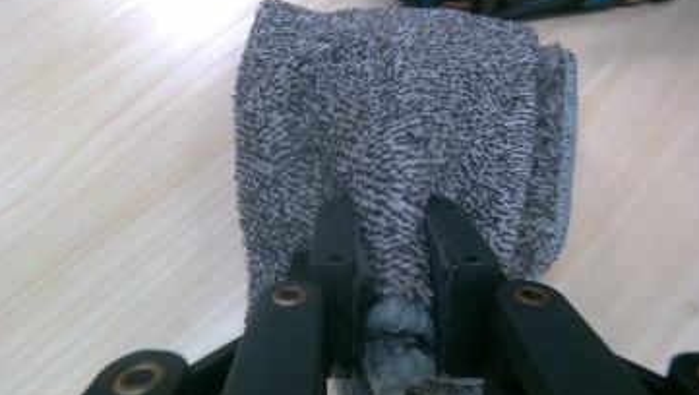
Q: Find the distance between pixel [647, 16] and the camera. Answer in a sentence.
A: The estimated depth of pixel [647, 16] from the camera is 20.2 cm.
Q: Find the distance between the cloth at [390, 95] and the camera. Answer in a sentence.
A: The estimated depth of the cloth at [390, 95] from the camera is 10.7 cm.
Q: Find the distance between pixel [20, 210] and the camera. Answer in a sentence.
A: The estimated depth of pixel [20, 210] from the camera is 16.9 cm.
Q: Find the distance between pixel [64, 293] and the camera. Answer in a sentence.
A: The estimated depth of pixel [64, 293] from the camera is 15.5 cm.
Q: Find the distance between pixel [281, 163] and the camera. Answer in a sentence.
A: The estimated depth of pixel [281, 163] from the camera is 11.3 cm.
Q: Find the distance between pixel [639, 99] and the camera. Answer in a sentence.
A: The estimated depth of pixel [639, 99] from the camera is 18.4 cm.
